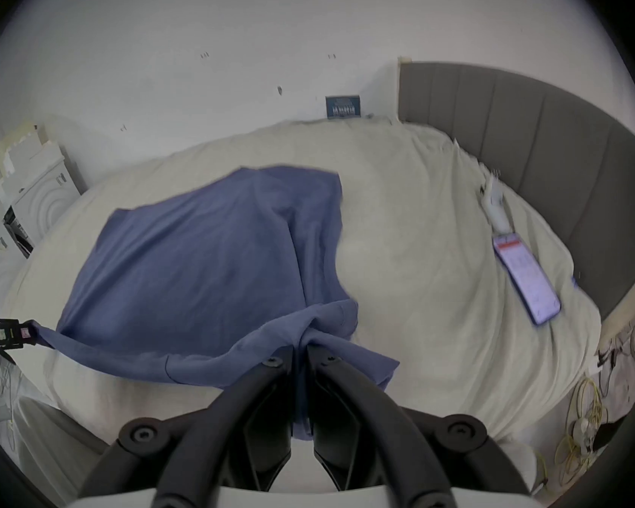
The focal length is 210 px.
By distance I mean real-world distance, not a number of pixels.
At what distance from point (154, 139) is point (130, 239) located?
3.206 ft

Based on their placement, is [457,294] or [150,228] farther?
[150,228]

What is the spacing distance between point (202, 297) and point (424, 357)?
286 mm

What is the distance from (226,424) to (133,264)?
0.418 metres

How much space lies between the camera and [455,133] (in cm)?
50.3

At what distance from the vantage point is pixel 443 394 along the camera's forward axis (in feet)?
0.549

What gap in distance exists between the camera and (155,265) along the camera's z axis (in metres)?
0.303

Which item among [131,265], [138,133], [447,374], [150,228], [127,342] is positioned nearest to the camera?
[447,374]

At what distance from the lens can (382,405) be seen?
5.6 centimetres

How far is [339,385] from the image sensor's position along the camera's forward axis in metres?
0.067

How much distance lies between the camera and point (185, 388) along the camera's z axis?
0.197 metres

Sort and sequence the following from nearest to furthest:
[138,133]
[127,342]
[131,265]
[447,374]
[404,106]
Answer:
1. [447,374]
2. [127,342]
3. [131,265]
4. [404,106]
5. [138,133]

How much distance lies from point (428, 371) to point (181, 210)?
0.520m

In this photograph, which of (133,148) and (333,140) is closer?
(333,140)

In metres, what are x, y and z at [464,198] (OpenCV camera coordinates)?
(0.295, -0.110, 0.359)

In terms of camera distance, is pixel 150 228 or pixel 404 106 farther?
pixel 404 106

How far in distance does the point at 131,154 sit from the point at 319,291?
147.9 cm

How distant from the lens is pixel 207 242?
1.086 feet

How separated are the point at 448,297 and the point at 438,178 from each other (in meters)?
0.292

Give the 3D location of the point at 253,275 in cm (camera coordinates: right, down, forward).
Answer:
(-8.7, 3.0, 28.2)

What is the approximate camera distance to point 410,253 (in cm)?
29.1

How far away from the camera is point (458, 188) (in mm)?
380

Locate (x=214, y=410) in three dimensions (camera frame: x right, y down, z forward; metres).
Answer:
(-0.032, 0.050, 0.051)
